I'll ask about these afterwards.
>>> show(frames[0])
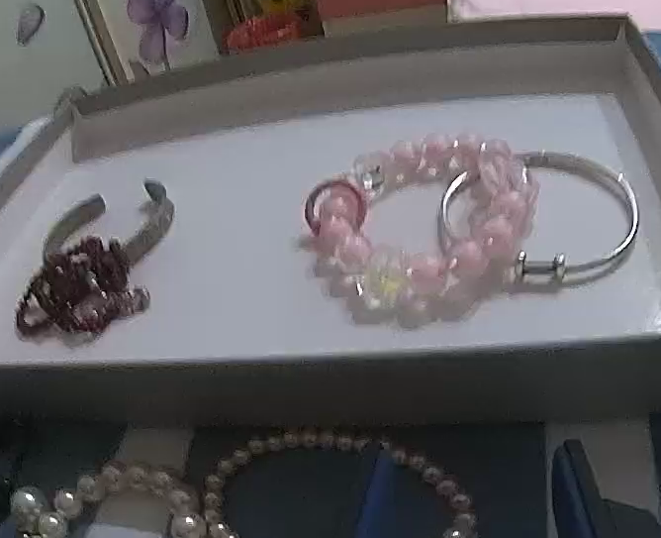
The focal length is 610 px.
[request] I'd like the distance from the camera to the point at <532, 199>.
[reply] That's 20.2 cm.
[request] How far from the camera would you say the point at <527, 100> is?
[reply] About 27.2 cm from the camera.
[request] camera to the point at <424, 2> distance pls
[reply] I'd estimate 181.5 cm.
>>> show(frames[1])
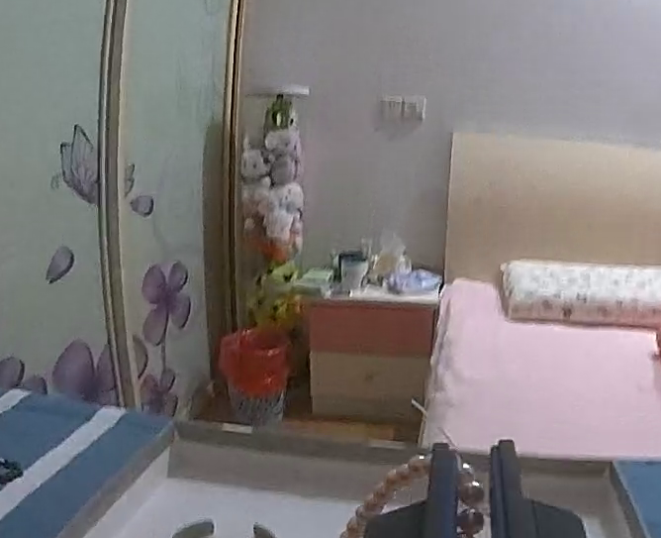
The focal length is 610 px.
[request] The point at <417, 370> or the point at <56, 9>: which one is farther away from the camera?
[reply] I think the point at <417, 370>.
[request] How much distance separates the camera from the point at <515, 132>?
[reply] Somewhere near 223.5 cm.
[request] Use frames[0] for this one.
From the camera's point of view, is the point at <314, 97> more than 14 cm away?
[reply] yes
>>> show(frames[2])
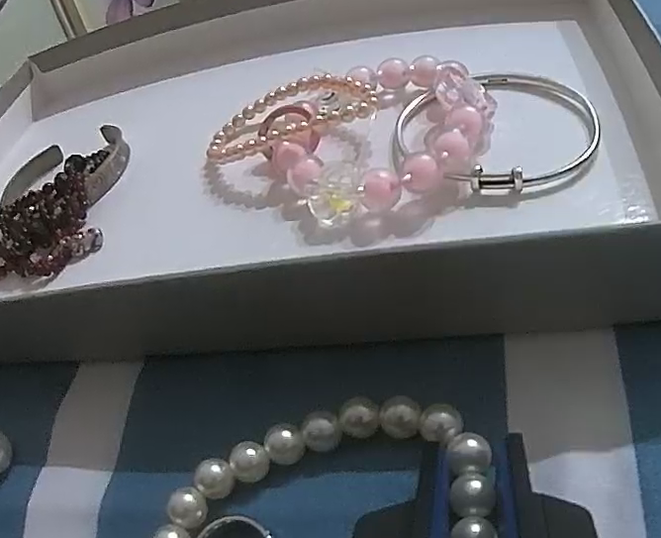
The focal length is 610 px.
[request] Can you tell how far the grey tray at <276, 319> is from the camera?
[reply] The grey tray at <276, 319> sits about 15.0 cm away.
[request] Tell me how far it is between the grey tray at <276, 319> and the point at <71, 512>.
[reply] approx 7.9 cm
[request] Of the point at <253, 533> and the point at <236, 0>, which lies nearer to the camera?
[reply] The point at <253, 533>.
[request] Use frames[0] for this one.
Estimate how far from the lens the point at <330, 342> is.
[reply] Estimated at 19.1 cm.
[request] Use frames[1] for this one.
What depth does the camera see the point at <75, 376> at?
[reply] Roughly 155.8 cm.
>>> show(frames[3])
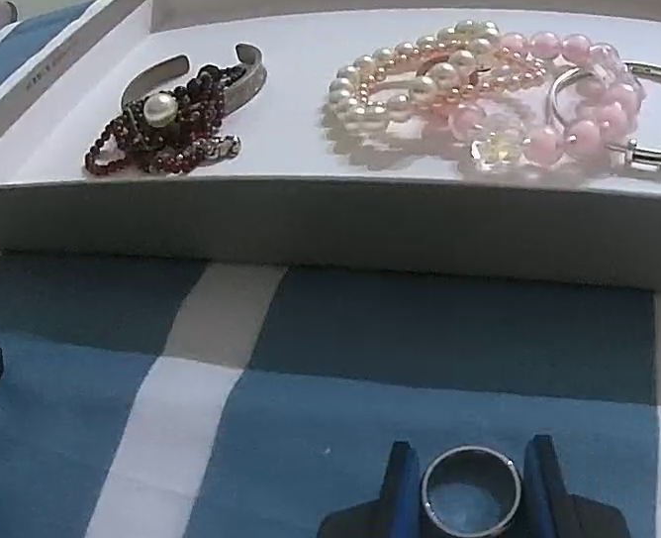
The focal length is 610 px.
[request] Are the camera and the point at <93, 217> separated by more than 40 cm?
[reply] no
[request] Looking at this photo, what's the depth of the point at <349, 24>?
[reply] I'd estimate 29.3 cm.
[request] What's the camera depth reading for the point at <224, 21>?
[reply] It's roughly 33.4 cm from the lens.
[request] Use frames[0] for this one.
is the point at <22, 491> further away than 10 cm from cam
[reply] yes
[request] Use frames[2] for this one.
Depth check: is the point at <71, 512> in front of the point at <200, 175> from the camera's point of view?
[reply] yes
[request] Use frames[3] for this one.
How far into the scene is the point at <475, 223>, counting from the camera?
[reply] About 14.4 cm.
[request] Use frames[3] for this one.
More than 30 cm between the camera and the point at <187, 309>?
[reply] no
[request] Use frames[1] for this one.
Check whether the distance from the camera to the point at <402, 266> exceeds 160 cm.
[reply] yes
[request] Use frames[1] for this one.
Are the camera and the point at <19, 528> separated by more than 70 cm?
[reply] no
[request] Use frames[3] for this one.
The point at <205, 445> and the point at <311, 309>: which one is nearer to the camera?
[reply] The point at <205, 445>.
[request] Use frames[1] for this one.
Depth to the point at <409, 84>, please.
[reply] It's 230.0 cm away.
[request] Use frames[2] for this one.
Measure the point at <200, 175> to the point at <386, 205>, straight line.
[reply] Best guess: 8.8 cm.
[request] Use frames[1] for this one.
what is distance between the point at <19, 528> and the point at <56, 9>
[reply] Straight line: 136.6 cm.
